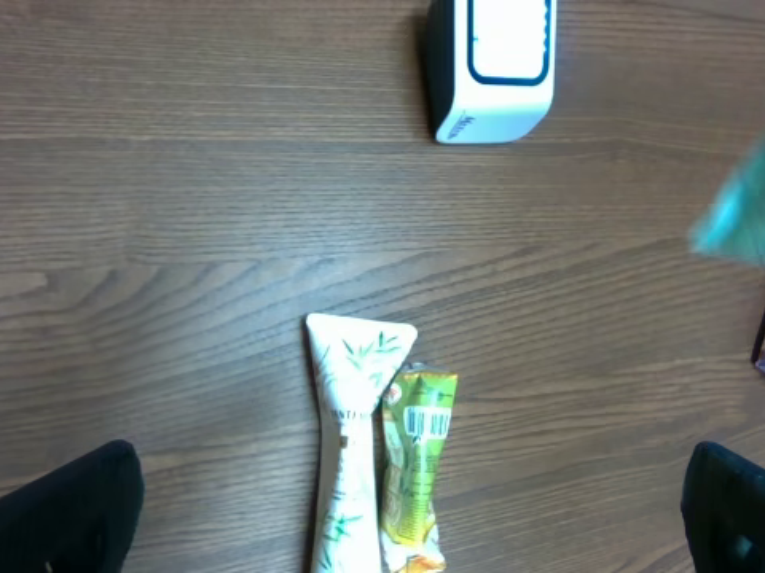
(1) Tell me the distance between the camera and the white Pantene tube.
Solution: 355 millimeters, roughly.
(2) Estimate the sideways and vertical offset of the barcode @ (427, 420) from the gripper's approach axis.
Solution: Move the gripper 15 millimeters to the right and 149 millimeters down.
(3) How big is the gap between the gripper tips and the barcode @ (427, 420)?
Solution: roughly 240 millimeters
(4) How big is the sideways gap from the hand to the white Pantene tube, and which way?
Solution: From here, 30 millimeters to the left.
